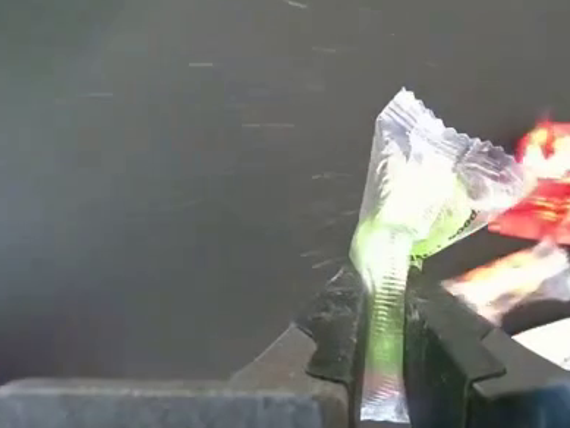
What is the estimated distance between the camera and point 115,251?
230mm

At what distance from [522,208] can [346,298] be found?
207 mm

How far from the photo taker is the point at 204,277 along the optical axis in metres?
0.235

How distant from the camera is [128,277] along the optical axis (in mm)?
231

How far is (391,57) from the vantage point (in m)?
0.248

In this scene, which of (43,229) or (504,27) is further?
(504,27)

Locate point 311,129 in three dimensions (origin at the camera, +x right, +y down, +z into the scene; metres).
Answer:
(0.014, -0.043, 0.243)

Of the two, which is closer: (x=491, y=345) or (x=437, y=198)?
(x=491, y=345)

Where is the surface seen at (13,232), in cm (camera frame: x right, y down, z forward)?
(-11.9, 0.8, 22.4)

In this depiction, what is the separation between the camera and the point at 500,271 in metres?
0.245

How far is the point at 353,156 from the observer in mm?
245

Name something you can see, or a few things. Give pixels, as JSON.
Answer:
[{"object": "clear green wrapper", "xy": [422, 192]}]

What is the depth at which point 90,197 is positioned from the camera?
0.751 ft

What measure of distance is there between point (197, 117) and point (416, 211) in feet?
0.507

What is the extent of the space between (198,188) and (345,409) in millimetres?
208

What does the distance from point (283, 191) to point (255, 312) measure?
0.203 feet

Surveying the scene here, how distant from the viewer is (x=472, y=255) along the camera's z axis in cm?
25.3

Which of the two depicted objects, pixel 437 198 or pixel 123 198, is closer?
pixel 437 198
